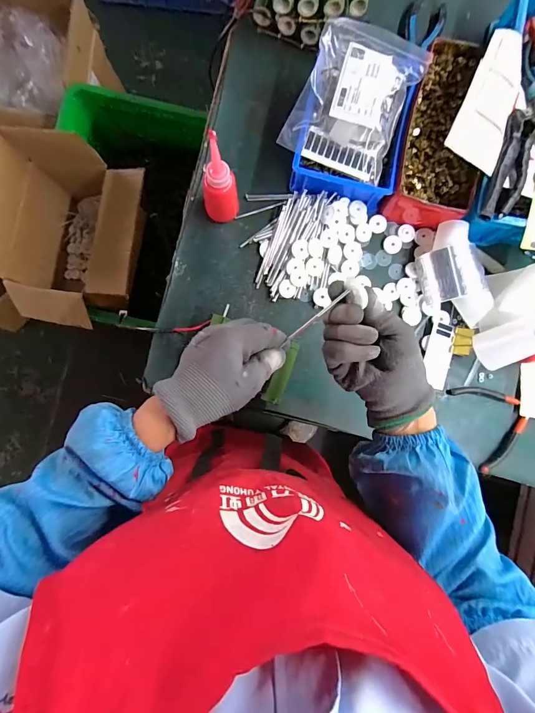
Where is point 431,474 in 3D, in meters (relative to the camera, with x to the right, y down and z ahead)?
(0.141, 0.102, 0.299)

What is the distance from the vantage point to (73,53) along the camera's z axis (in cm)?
90.8

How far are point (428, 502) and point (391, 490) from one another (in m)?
0.037

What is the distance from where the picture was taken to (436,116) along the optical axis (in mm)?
523

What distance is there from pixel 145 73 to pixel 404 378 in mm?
1648

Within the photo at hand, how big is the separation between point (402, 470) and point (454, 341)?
0.309 meters

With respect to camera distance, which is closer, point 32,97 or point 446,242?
point 446,242

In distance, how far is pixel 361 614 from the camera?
0.158 m

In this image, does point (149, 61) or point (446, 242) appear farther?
point (149, 61)

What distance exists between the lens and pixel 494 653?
23.0 centimetres

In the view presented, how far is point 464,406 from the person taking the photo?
1.745ft

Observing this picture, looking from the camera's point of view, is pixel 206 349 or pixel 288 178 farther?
pixel 288 178

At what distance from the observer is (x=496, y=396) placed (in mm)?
531

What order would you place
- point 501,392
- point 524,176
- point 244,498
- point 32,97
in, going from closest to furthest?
point 244,498 < point 524,176 < point 501,392 < point 32,97

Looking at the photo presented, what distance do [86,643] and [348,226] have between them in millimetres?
539

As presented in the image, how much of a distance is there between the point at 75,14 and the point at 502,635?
141.7 centimetres

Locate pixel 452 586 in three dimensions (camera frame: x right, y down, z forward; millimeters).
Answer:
(156, 195, 293)

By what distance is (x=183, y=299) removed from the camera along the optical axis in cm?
52.0

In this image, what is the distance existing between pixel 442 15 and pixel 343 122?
12.12 inches

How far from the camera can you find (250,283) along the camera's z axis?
529 millimetres

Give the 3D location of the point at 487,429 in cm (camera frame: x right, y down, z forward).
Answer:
(33.9, 11.2, 53.3)

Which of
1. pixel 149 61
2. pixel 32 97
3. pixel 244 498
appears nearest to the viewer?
pixel 244 498

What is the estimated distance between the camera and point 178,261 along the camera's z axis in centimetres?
52.2
